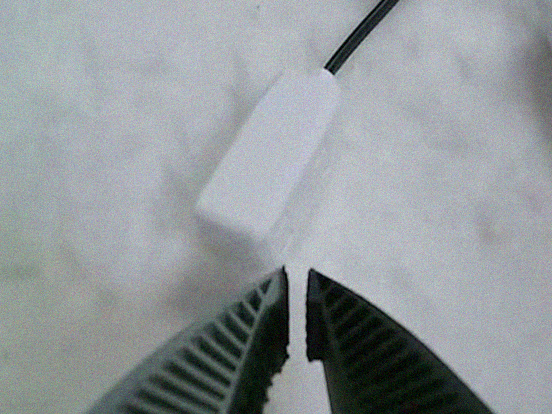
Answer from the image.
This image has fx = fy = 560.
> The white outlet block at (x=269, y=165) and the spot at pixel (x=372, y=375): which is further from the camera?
The white outlet block at (x=269, y=165), it's more distant.
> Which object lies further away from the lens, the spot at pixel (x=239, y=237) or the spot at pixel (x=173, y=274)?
It's the spot at pixel (x=173, y=274).
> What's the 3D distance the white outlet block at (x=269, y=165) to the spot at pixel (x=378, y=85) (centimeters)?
They're about 5.2cm apart.
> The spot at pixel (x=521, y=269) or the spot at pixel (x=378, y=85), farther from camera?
The spot at pixel (x=378, y=85) is further away.
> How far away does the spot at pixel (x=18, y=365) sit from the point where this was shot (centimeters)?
Maybe 16.7cm.
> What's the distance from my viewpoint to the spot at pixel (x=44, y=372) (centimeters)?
About 16.4cm from the camera.
